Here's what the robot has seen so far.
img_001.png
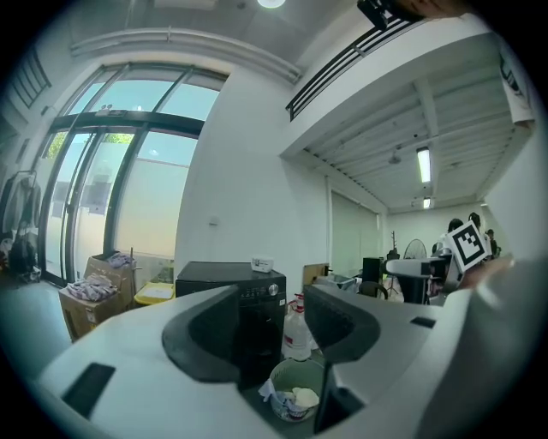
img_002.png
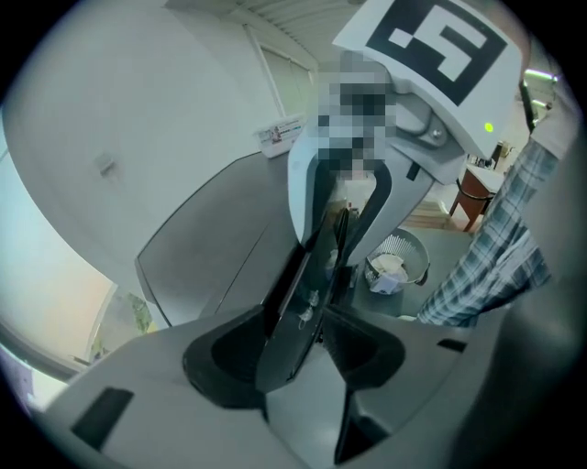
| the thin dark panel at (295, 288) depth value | 12 cm |
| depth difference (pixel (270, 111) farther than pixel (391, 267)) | 51 cm |
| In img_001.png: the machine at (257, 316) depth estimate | 60 cm |
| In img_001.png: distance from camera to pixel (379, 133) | 137 cm |
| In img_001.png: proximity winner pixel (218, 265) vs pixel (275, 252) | pixel (218, 265) |
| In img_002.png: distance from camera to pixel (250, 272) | 12 cm |
